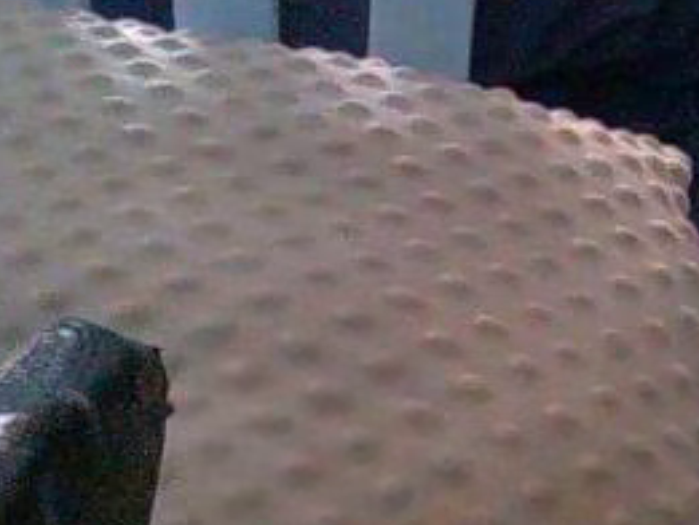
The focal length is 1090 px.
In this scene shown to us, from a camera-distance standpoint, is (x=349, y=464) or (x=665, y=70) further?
(x=665, y=70)

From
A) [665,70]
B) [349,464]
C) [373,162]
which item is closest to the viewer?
[349,464]

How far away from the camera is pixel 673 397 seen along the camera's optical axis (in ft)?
1.091

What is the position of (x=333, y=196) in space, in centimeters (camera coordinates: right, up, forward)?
(-0.5, 2.2, 37.4)

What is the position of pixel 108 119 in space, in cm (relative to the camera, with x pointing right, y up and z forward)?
(-8.5, 5.1, 40.1)

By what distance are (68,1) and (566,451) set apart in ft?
1.037

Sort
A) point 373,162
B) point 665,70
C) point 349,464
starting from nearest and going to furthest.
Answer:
point 349,464 → point 373,162 → point 665,70

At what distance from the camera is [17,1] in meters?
0.468

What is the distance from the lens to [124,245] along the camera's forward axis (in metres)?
0.356

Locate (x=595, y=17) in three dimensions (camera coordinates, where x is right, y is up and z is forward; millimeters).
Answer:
(212, 210, 926)

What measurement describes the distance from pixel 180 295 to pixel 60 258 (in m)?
0.042

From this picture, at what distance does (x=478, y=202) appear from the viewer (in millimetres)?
380

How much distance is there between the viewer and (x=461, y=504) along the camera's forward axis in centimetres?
29.8

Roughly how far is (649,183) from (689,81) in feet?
1.945

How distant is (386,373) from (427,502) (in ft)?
0.138

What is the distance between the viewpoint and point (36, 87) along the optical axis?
0.415m

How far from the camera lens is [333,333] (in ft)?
1.089

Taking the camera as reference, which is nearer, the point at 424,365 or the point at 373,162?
the point at 424,365

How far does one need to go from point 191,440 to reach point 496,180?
14.7 centimetres

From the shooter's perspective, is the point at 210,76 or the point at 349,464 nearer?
the point at 349,464

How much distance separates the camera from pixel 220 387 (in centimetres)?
32.3

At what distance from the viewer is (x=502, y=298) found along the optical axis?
347mm

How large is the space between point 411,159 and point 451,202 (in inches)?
0.97
